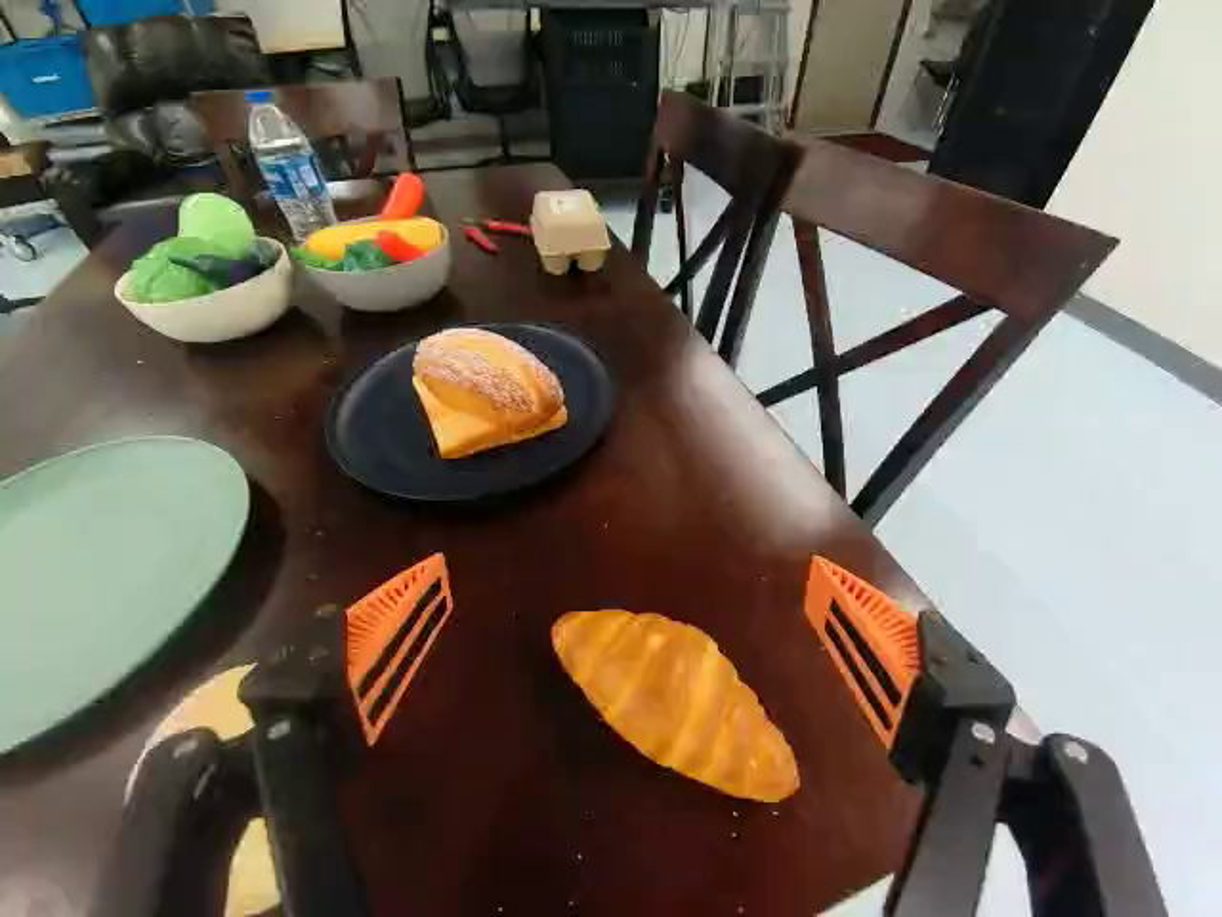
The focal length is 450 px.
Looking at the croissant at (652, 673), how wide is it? 61 mm.
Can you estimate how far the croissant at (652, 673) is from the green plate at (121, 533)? 391 mm.
